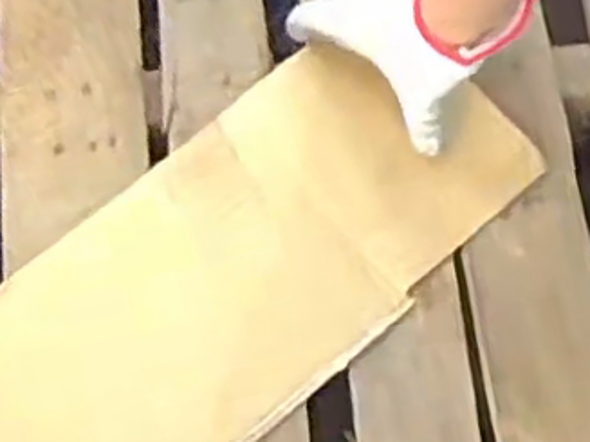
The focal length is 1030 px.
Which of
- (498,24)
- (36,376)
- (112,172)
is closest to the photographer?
(498,24)

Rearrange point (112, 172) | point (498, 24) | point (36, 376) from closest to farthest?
1. point (498, 24)
2. point (36, 376)
3. point (112, 172)

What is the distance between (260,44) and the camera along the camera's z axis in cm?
63.8

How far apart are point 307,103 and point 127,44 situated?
0.12m

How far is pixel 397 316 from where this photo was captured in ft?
1.89

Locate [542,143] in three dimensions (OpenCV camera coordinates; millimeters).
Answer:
(148, -46, 619)

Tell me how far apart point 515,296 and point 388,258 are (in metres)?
0.07

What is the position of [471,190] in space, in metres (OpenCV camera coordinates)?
(0.102, -0.018, 0.599)

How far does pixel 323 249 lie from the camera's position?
590mm

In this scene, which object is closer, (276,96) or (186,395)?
(186,395)

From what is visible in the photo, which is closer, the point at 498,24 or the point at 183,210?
the point at 498,24

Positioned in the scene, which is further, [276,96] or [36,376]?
[276,96]

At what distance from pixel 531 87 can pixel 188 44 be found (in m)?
0.21

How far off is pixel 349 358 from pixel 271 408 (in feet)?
0.17

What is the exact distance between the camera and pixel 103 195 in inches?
23.93

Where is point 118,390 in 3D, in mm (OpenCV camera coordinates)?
(-96, 92, 557)

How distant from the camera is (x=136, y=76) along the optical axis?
634 millimetres

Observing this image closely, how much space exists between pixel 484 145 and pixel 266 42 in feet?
0.48

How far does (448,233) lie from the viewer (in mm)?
591

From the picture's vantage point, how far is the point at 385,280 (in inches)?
22.96

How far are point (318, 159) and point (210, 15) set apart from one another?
0.12 metres

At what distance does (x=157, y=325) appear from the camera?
0.57 meters

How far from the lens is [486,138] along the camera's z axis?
608 mm
